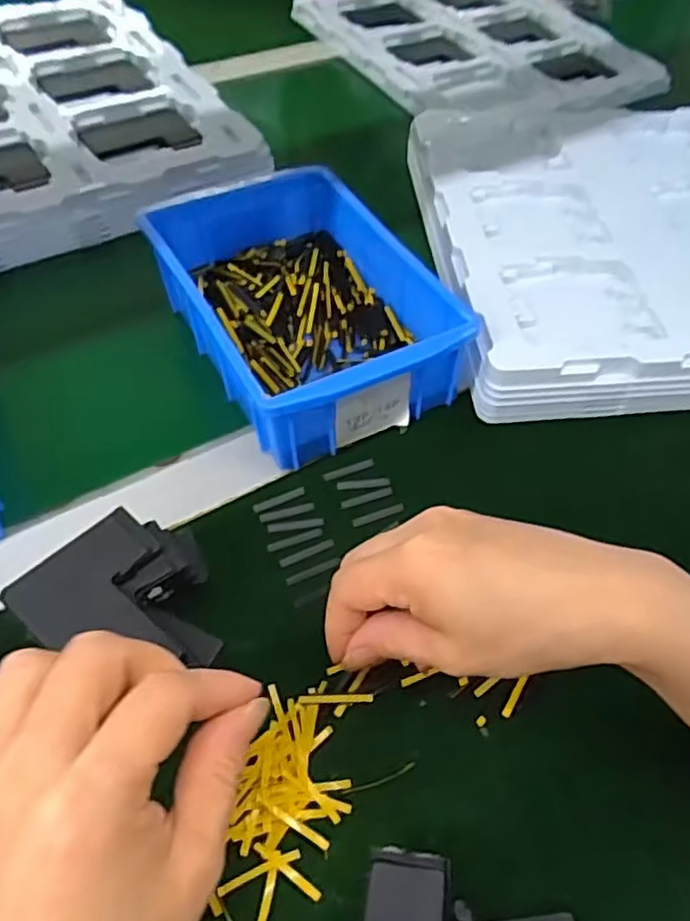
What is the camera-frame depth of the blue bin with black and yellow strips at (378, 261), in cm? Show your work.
Edges: (241, 183), (392, 426)
Actual span across the line of sight ~ 18.0 cm
Span in pixels = sqrt((392 - 241)**2 + (426 - 183)**2) = 286 px
Focal length ~ 670 px
Depth = focal length * actual span / span in pixels = 670 * 18.0 / 286 = 42.2 cm
